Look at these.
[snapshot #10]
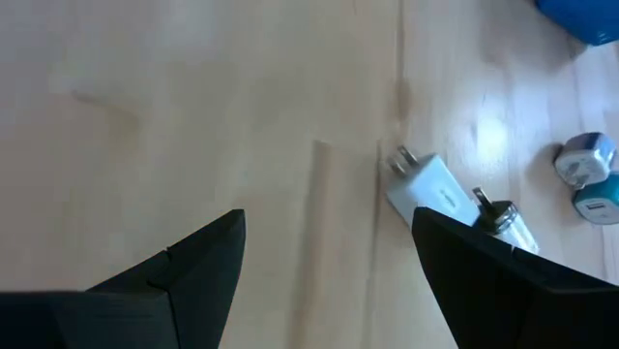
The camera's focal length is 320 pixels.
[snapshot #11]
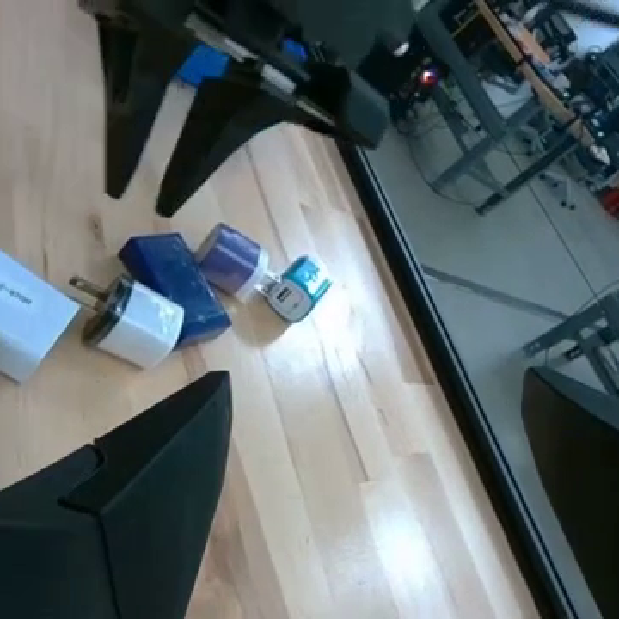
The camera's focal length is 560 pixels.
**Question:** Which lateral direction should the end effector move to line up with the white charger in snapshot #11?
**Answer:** Left

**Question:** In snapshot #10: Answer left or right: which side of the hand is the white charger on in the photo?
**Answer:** Right

